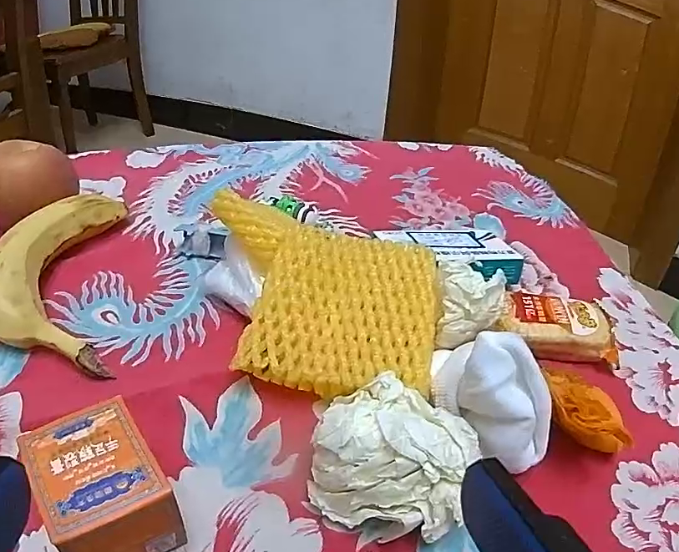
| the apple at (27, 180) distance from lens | 30.1 cm |
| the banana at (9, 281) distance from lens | 23.8 cm |
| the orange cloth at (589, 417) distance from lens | 19.7 cm |
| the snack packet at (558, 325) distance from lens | 27.4 cm |
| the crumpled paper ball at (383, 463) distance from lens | 17.4 cm |
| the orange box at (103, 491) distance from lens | 14.0 cm |
